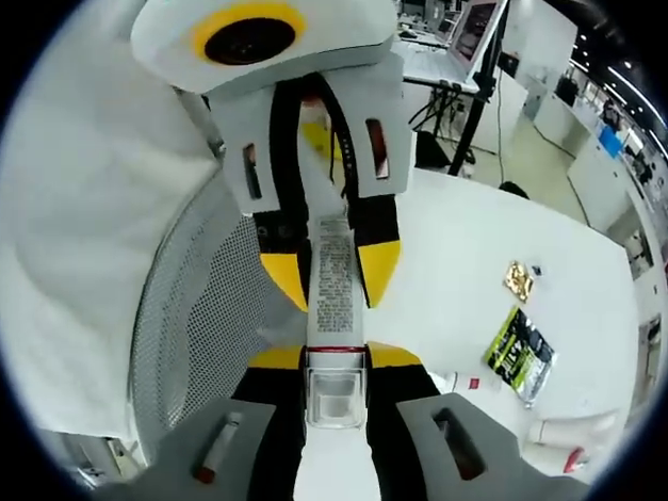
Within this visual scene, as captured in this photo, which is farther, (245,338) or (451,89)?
(451,89)

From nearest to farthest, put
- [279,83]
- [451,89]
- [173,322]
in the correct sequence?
[279,83], [173,322], [451,89]

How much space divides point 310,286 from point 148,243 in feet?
0.463

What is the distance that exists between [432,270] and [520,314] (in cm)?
18.1

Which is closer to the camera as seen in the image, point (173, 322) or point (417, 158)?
point (173, 322)

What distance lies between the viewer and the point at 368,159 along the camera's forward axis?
8.9cm

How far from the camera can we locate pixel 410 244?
33.3 centimetres

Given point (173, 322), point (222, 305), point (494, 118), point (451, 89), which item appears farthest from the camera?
point (494, 118)

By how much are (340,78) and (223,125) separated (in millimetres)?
57

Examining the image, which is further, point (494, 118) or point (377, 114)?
point (494, 118)

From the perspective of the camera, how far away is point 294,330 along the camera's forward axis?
285 mm

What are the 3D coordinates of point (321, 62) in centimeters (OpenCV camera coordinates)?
(-0.5, -6.7, 5.9)

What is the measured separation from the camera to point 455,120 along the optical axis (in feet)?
5.201

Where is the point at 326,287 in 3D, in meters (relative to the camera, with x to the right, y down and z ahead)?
(-0.004, 0.019, 0.117)

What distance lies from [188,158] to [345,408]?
225 millimetres

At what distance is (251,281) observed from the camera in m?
0.245

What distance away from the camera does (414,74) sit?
0.291m

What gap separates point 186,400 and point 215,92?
0.239 m

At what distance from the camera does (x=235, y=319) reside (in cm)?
22.7

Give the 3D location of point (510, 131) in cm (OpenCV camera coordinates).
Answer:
(150.9, -100.9, 127.4)

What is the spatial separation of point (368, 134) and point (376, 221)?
1.54 inches

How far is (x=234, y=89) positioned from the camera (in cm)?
6.8

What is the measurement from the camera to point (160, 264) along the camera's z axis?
0.485 feet
